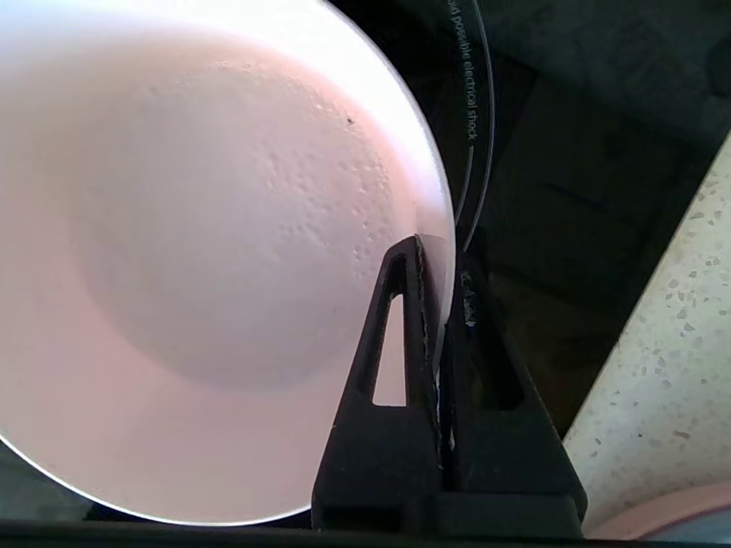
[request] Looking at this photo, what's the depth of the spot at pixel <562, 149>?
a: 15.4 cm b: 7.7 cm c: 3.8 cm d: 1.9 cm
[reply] a
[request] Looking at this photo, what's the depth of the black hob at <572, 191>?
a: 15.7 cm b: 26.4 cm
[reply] a
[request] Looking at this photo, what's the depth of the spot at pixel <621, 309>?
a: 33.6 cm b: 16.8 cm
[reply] b
